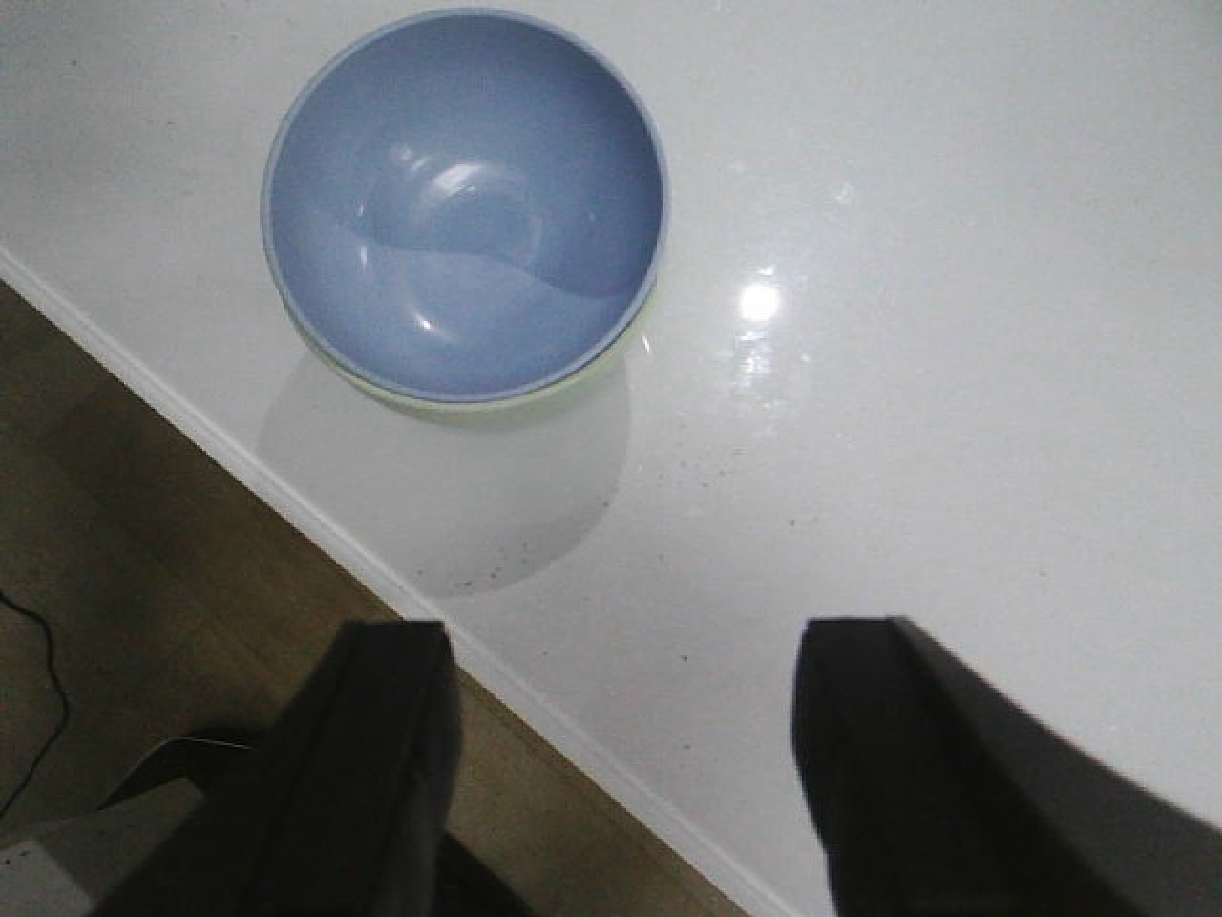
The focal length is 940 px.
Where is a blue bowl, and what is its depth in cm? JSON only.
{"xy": [464, 186], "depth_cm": 37.5}
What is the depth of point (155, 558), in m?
1.071
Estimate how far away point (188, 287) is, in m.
0.390
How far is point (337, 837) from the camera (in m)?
0.077
